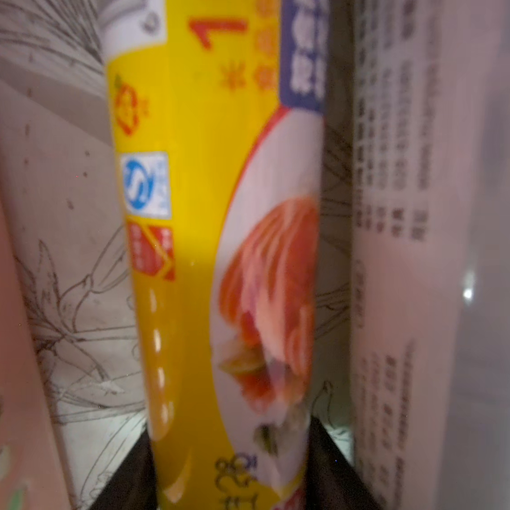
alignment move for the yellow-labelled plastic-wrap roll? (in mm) 1 left / 34 up
